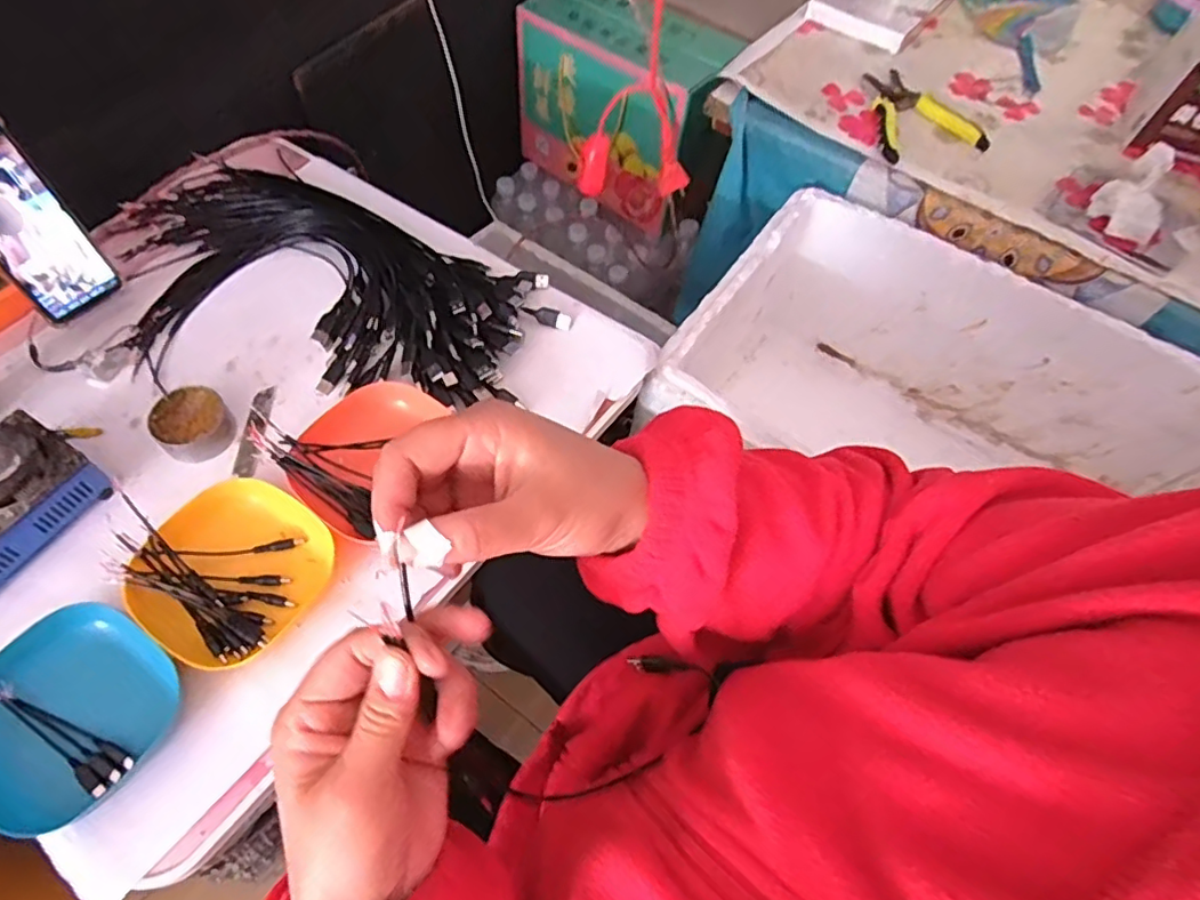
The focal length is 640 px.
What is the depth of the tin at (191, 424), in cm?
56.6
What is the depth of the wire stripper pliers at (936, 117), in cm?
73.3
